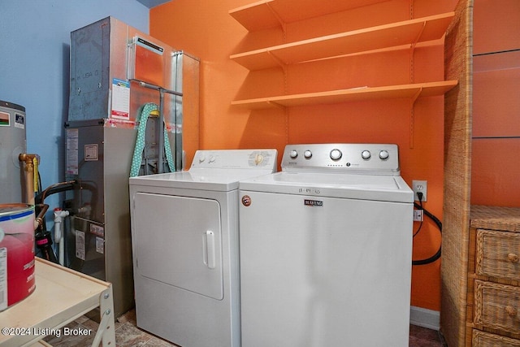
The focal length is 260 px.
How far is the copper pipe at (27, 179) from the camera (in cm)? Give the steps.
Opposite edges: (27, 153), (27, 204)
True span ≈ 29.0 cm
Apparent span = 204 - 153 = 51 px
Depth = focal length · true span / apparent span = 260 · 29.0 / 51 = 147.8 cm
